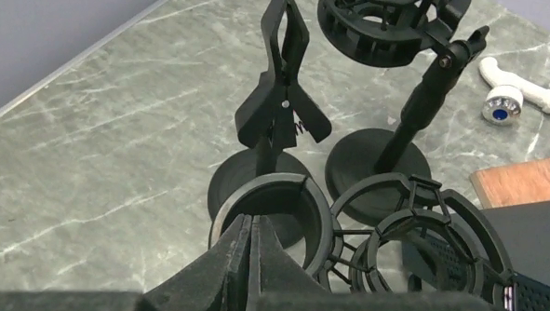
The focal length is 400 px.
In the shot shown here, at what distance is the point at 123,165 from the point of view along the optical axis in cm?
41.8

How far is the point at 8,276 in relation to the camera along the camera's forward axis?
357 mm

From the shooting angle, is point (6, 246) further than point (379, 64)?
Yes

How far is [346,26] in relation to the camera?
272mm

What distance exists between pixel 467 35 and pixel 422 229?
425mm

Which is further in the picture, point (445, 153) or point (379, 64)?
point (445, 153)

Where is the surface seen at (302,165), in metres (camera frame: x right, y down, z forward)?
(0.029, 0.011, 0.424)

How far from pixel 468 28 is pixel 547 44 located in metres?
0.105

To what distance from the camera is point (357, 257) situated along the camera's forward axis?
0.606ft

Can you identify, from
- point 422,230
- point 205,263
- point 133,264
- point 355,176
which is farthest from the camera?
point 355,176

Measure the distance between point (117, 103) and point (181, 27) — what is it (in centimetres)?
13.4

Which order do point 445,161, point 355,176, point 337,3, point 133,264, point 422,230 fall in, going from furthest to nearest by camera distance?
point 445,161
point 355,176
point 133,264
point 337,3
point 422,230

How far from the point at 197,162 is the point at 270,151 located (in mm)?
199

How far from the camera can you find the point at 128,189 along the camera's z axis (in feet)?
1.329

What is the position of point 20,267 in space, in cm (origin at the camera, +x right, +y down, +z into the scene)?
(-23.5, 10.4, 36.1)

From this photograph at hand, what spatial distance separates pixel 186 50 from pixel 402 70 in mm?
266

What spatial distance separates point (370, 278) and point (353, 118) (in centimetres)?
30.8

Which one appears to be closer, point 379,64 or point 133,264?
point 379,64

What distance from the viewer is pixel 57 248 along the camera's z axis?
37.2cm

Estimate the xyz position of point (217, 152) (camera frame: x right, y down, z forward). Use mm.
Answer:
(-62, -3, 432)

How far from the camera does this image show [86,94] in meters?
0.458

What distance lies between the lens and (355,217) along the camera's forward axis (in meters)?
0.397

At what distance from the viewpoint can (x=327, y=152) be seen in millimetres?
441
